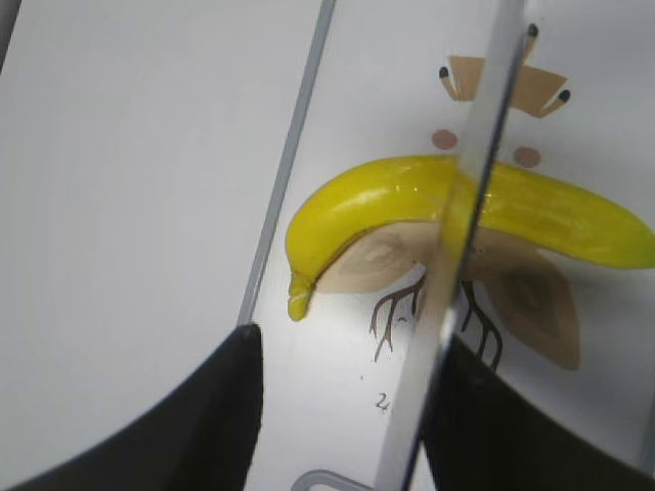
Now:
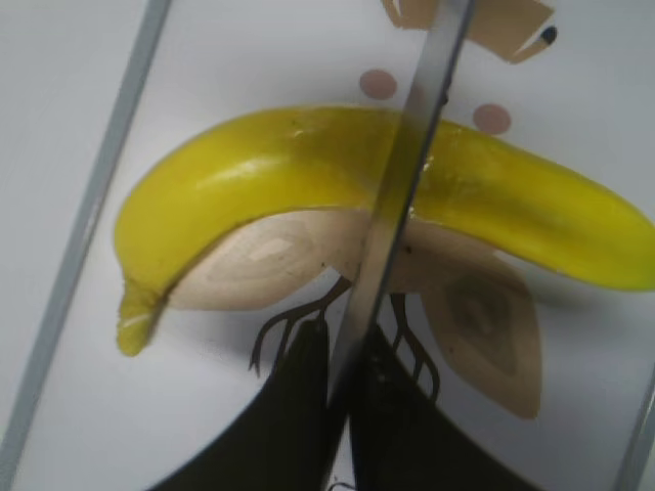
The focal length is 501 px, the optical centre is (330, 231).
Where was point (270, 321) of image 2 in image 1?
[381, 300]
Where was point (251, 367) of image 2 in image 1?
[370, 331]
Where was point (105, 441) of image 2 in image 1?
[279, 379]
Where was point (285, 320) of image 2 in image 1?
[391, 299]
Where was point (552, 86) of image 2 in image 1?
[570, 131]
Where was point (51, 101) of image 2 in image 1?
[244, 169]
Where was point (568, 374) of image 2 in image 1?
[601, 336]
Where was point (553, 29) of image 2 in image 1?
[567, 91]
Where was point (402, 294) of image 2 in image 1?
[470, 281]
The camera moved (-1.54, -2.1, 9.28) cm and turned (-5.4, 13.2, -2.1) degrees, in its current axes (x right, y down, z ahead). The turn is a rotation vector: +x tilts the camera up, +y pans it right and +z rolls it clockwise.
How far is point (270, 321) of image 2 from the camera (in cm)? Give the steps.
Match in image 1: (381, 300)
Lens distortion: small
With the camera's turn undone = (381, 300) rotated by (5.4, -13.2, 2.1) degrees = (263, 252)
Parallax in y = 252 - 321 = -69 px
Pixels from centre = 252 - 231 = 21 px
Depth = (focal length * move down - pixels from centre * move ahead) / parallax = (501 * (-2.1) - 21 * 9.28) / (-69) = (-1052.1 - 194.88) / (-69) = -1246.98 / (-69) = 18.1 cm
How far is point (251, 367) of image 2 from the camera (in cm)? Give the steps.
Match in image 1: (370, 331)
Lens distortion: small
With the camera's turn undone = (370, 331) rotated by (5.4, -13.2, 2.1) degrees = (251, 282)
Parallax in y = 282 - 367 = -85 px
Pixels from centre = 282 - 231 = 51 px
Depth = (focal length * move down - pixels from centre * move ahead) / parallax = (501 * (-2.1) - 51 * 9.28) / (-85) = (-1052.1 - 473.28) / (-85) = -1525.38 / (-85) = 17.9 cm
